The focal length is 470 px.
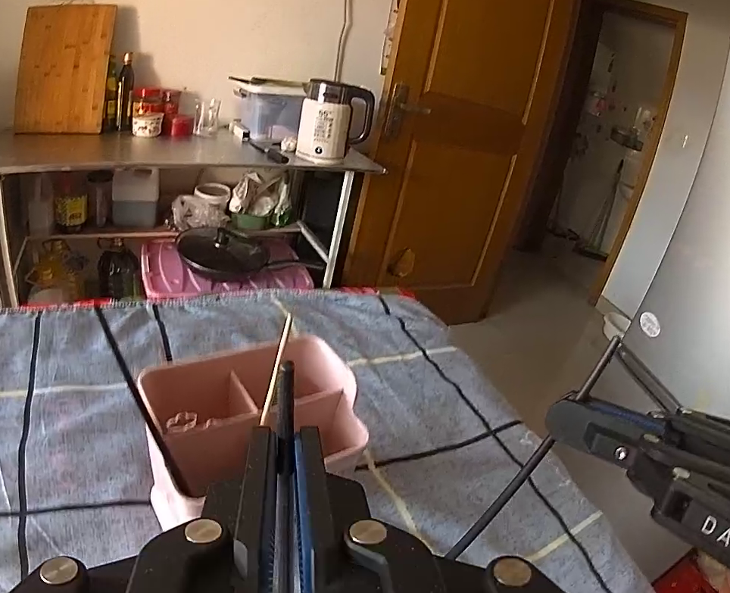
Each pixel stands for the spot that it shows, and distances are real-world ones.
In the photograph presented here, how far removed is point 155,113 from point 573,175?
307.5cm

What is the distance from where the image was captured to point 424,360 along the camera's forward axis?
0.618 m

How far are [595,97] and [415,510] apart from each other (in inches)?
143.25

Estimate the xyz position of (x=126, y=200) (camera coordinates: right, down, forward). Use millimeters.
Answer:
(-776, -329, 1372)

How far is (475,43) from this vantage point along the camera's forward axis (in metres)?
1.414

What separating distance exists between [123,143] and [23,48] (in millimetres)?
515

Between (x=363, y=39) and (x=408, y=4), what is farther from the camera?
(x=363, y=39)

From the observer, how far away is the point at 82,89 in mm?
1166

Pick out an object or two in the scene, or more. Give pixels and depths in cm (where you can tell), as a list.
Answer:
- wooden chopstick (276,368)
- metal shelf (173,160): 110.7 cm
- wooden door (468,76): 147.5 cm
- plaid cloth (6,470): 30.3 cm
- pink divided utensil holder (248,417)
- black chopstick (285,409)

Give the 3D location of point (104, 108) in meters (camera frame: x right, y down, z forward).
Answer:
(-0.812, -0.624, 1.243)

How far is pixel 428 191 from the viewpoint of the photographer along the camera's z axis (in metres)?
1.663

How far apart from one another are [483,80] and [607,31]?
2.253 m

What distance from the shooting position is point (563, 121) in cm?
293.0

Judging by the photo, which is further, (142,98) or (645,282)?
(645,282)

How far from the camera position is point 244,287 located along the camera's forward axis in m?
1.405

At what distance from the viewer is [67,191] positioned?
1258 mm

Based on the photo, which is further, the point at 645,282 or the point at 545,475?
the point at 645,282

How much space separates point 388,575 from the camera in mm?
68
